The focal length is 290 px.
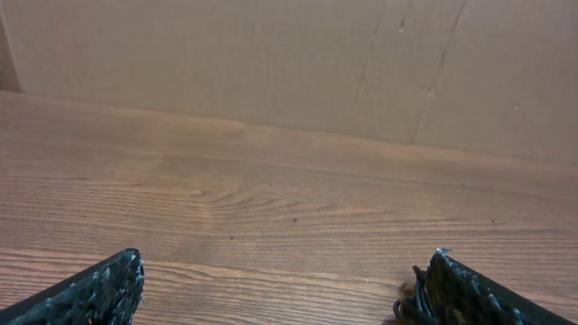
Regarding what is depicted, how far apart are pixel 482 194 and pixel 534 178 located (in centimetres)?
18.4

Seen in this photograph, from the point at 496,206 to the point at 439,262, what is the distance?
1.556 ft

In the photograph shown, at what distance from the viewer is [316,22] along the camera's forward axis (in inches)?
20.74

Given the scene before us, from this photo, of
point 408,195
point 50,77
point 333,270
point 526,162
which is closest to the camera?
point 333,270

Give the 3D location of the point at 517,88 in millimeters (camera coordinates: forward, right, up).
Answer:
(591, 462, 151)

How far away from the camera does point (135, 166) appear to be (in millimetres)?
417

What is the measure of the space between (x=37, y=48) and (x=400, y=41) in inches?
26.59

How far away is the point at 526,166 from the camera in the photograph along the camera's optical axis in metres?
0.621

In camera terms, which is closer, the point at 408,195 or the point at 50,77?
the point at 408,195

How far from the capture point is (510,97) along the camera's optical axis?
23.60 inches

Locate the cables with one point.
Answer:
(411, 302)

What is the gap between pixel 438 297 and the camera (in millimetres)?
90

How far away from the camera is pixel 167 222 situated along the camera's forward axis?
0.333 m

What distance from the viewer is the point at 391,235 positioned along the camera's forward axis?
37.0 centimetres

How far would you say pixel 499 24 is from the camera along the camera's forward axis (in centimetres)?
53.3

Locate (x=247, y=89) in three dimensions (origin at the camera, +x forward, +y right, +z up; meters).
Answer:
(0.584, -0.085, 0.145)

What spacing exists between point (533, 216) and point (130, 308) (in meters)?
0.569

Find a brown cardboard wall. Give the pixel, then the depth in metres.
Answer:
(272, 63), 0.561 metres

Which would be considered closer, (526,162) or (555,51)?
(555,51)
